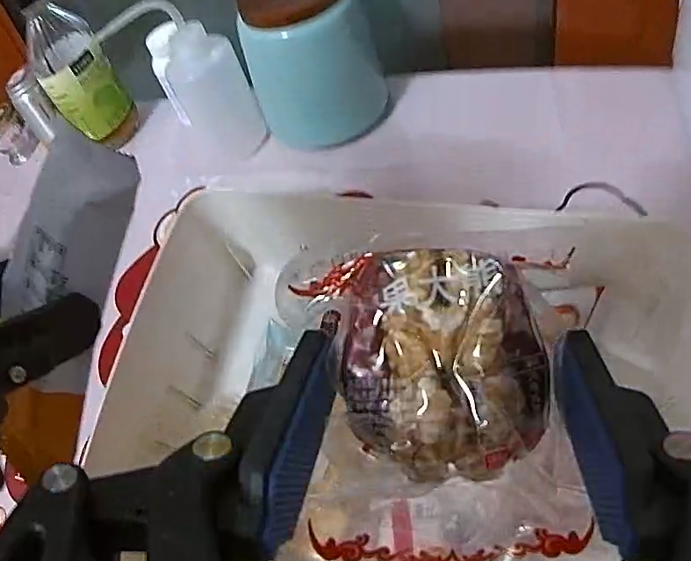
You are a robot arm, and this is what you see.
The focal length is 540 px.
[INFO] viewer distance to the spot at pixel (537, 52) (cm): 47
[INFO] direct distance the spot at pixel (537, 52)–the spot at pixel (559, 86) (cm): 7
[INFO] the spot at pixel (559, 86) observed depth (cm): 43
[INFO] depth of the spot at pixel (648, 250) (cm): 26
